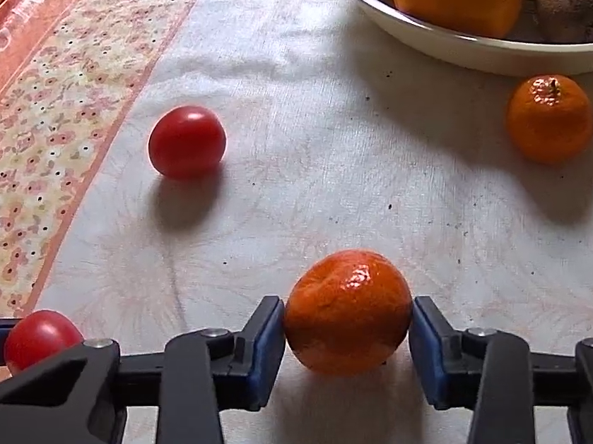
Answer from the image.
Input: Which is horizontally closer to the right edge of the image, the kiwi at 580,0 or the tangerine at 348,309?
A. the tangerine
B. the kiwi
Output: B
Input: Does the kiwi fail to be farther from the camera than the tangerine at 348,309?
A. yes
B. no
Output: B
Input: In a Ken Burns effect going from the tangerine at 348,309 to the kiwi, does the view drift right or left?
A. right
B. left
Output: A
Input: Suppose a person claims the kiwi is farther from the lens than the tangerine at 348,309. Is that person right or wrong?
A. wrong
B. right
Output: B
